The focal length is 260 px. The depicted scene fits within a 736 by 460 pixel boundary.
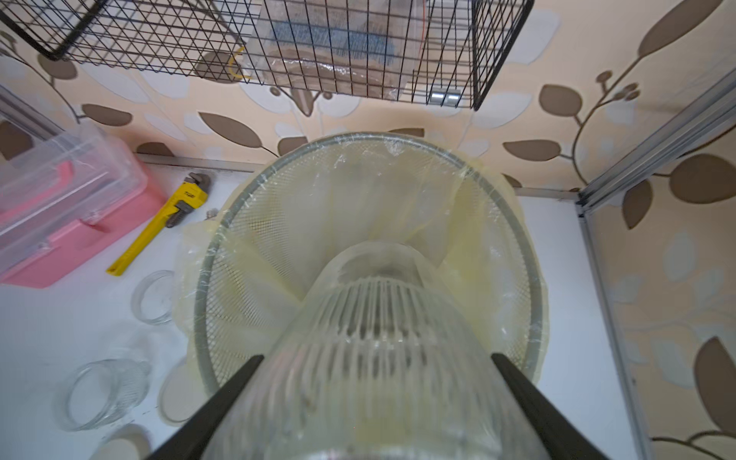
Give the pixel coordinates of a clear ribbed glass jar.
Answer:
[373,358]

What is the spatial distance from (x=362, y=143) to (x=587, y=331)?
0.474 metres

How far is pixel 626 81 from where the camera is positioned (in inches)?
14.42

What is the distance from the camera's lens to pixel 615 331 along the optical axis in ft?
1.509

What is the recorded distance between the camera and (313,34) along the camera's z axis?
21.0cm

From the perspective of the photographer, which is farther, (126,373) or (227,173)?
(227,173)

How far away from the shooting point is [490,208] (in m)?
0.229

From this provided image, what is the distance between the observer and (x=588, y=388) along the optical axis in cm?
39.8

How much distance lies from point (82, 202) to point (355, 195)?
50.8 cm

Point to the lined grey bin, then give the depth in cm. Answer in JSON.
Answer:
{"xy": [529, 257], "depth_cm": 20.4}

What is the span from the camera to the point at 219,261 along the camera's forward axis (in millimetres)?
211

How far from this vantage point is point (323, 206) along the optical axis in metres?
0.305

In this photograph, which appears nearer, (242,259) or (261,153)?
(242,259)

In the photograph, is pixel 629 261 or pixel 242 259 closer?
pixel 242 259

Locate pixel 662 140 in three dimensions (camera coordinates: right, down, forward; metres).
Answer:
(0.457, -0.126, 0.407)

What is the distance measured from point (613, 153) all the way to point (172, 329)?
33.05 inches

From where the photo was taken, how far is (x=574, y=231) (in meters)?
0.505

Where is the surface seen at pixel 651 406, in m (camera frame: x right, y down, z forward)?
(0.428, 0.262, 0.398)

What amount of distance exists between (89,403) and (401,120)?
0.617 m
